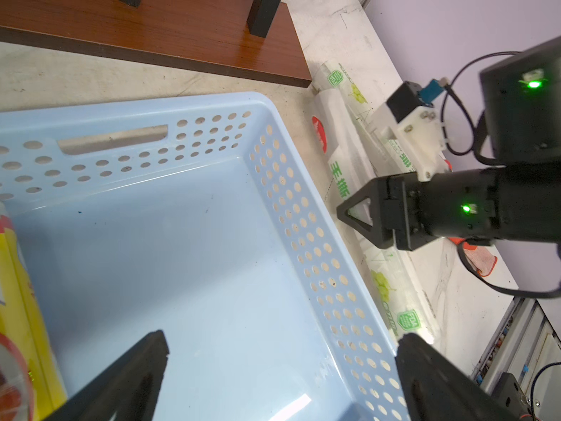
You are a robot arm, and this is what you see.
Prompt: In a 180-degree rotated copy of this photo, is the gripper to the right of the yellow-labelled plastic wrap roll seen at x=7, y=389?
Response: No.

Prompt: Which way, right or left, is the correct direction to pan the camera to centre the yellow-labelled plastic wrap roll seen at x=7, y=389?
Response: Left.

